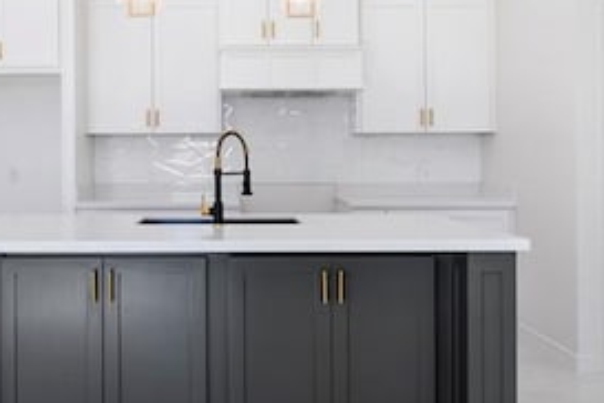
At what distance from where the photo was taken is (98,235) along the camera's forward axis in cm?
292

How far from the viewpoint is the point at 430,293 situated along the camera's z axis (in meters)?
3.11

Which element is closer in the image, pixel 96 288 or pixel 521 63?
pixel 96 288

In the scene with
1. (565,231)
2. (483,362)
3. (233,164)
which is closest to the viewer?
(483,362)

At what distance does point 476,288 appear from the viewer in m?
2.95

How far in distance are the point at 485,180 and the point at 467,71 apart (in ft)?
2.66

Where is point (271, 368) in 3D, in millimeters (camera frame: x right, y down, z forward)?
(-120, 611, 3062)

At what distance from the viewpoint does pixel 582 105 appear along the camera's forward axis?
4629 millimetres

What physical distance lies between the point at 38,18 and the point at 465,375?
366 cm

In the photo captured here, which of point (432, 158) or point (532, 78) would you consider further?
point (432, 158)

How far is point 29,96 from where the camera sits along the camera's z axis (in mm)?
5704

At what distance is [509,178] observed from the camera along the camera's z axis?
5659 mm

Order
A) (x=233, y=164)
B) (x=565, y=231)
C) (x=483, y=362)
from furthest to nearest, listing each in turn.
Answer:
(x=233, y=164), (x=565, y=231), (x=483, y=362)

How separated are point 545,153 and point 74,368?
10.6ft

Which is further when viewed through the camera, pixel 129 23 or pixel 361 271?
pixel 129 23

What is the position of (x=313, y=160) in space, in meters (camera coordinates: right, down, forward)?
(0.07, -0.30, 6.06)

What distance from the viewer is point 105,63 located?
18.3 feet

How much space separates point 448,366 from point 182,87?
3.16m

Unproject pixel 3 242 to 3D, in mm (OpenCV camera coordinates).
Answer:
(-1035, 142, 2774)

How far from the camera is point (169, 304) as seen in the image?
9.88ft

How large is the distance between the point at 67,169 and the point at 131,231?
7.98 ft

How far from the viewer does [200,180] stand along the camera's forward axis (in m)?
5.96

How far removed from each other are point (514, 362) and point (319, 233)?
81 centimetres
